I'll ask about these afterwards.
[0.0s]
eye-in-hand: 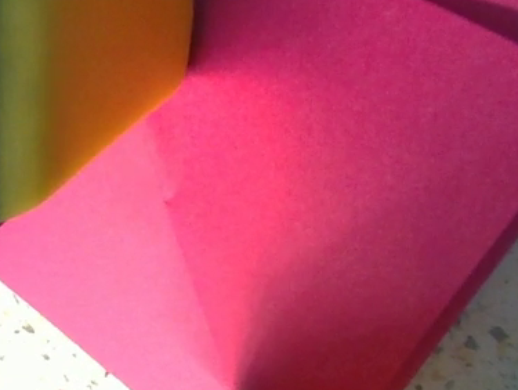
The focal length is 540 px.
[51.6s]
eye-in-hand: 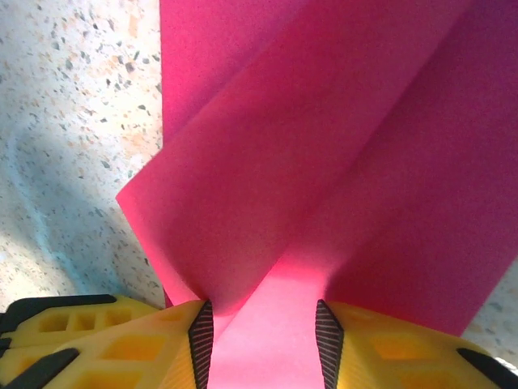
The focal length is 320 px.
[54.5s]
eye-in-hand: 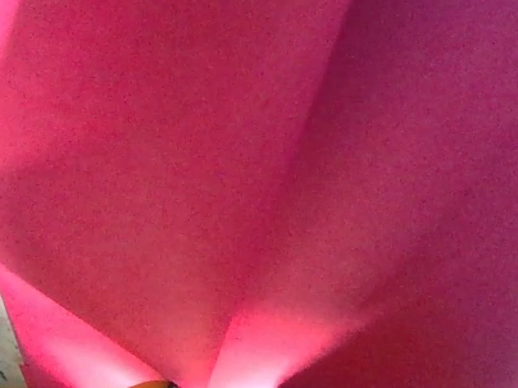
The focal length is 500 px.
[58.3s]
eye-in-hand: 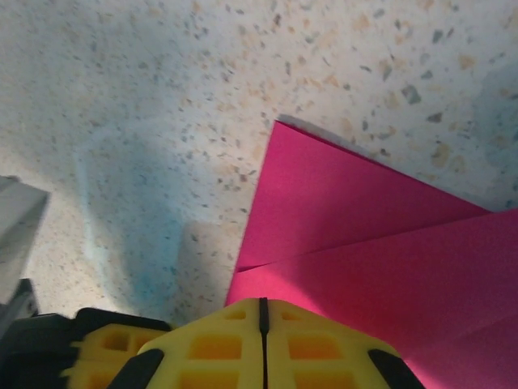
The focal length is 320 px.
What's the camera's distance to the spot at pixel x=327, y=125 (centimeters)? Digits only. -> 8.8
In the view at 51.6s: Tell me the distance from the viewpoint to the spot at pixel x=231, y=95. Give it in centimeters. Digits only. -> 7.7
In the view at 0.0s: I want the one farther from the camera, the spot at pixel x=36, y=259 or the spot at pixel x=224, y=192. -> spot at pixel x=36, y=259
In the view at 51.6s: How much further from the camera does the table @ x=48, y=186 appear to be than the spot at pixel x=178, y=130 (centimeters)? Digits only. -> 5.4
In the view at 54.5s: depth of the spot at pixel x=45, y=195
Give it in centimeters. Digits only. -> 8.1
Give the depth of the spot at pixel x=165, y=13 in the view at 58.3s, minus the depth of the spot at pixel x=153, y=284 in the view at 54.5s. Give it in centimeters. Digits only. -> 3.7
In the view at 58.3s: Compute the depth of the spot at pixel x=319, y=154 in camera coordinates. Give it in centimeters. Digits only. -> 9.1
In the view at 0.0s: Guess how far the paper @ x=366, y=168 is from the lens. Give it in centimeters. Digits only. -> 7.3
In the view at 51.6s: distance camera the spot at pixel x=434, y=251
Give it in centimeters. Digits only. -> 7.2
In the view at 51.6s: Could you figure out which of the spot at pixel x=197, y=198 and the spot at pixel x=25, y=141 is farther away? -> spot at pixel x=25, y=141
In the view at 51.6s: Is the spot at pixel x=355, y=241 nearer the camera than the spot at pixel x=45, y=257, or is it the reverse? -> spot at pixel x=355, y=241
